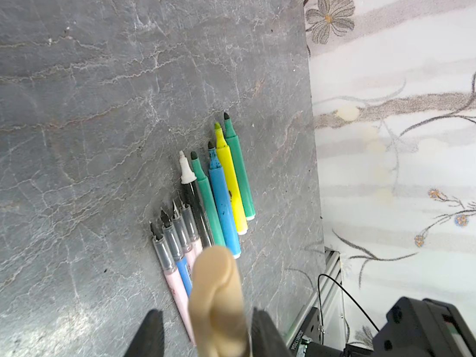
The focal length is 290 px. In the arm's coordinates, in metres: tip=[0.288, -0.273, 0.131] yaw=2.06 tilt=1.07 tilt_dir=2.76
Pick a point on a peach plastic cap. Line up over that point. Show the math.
Peach plastic cap: at (216, 305)
Spot straight below the gripper: (31, 272)
Offset right in the picture ≈ -0.019 m (measured in the arm's xy plane; from this camera angle, the point appears right of the landing spot)
Offset up in the picture ≈ 0.013 m (measured in the arm's xy plane; from this camera angle, the point appears below the landing spot)
Picture right, in the arm's axes = (cos(yaw), sin(yaw)) = (cos(2.06), sin(2.06)) = (-0.470, 0.883)
Picture up, in the arm's axes = (-sin(yaw), cos(yaw)) = (-0.883, -0.470)
Move = offset right × picture right + offset up × picture up = -0.019 × (-0.470, 0.883) + 0.013 × (-0.883, -0.470) = (-0.003, -0.023) m
New position = tip + move = (0.288, -0.273) + (-0.003, -0.023) = (0.285, -0.296) m
Length of the move = √((-0.003)² + (-0.023)²) = 0.023 m
Already lined up (within 0.02 m)? 0.023 ≥ 0.02, so no
